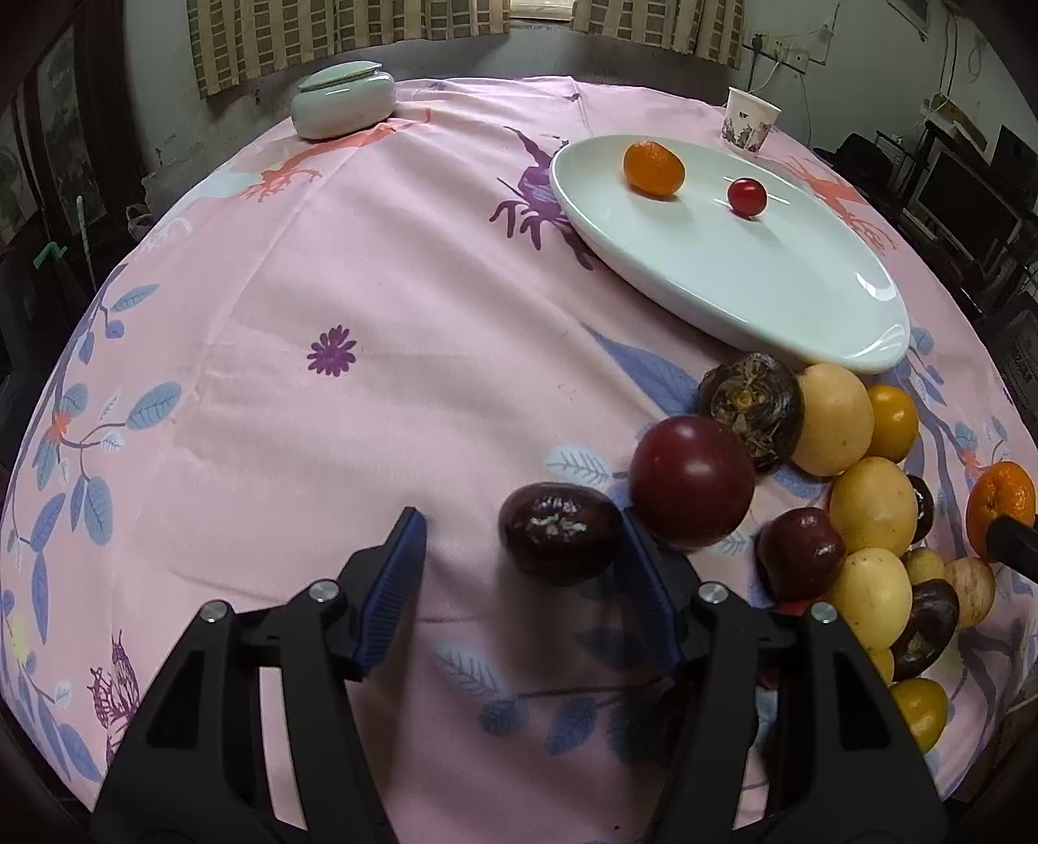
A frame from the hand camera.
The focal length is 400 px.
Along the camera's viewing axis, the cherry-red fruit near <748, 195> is 22.7 cm out.
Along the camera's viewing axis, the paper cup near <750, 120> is 32.0 cm out.
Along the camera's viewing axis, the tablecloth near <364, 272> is 19.2 cm out.
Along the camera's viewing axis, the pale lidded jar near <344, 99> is 31.9 cm out.
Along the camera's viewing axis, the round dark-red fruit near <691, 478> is 9.8 cm out.
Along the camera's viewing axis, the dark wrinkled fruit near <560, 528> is 9.8 cm out.
